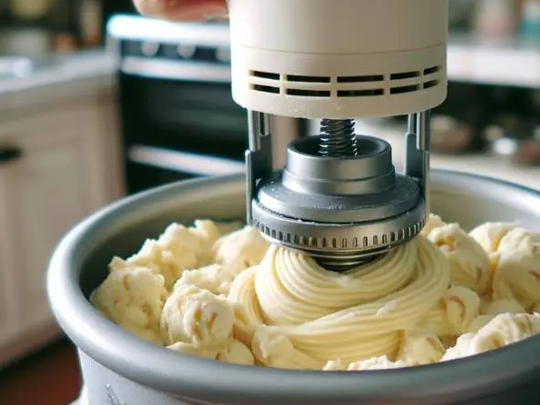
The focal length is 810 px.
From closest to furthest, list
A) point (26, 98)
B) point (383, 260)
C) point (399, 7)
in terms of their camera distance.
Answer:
point (399, 7)
point (383, 260)
point (26, 98)

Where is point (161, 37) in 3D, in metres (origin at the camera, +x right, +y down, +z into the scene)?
(-0.30, -0.47, 2.34)

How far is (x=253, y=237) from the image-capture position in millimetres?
564

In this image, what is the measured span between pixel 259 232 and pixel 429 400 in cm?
22

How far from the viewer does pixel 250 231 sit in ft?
1.86

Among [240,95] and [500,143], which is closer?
[240,95]

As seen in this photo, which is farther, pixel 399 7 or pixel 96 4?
pixel 96 4

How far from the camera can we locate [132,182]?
2.52 meters

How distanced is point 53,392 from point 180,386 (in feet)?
6.11

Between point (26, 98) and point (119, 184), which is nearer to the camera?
point (26, 98)

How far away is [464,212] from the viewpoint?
2.08 ft

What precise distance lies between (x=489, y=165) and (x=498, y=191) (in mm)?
1494

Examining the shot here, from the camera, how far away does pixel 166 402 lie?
38cm

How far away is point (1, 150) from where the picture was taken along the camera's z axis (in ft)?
6.65

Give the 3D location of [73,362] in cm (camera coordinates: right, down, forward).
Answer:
(-53, 44, 226)

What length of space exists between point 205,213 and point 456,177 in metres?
0.20

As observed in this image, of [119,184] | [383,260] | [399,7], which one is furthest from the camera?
[119,184]

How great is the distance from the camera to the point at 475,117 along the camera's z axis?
222cm

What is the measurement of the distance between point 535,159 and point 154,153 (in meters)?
1.10

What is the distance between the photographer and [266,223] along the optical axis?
47cm

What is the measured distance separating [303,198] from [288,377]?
0.47ft

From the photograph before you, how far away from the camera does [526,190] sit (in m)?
0.60

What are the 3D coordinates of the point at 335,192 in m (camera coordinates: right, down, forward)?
(0.04, -0.01, 0.46)
